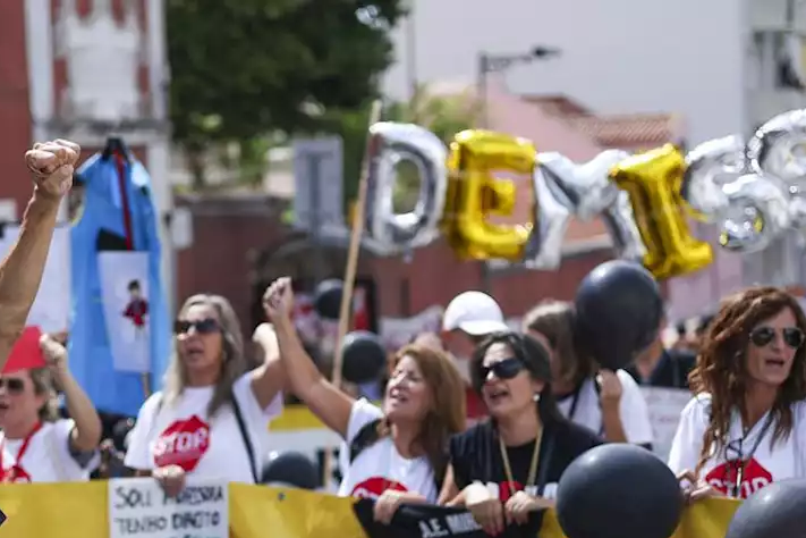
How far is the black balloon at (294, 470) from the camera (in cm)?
879.7
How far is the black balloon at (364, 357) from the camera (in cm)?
1046.1
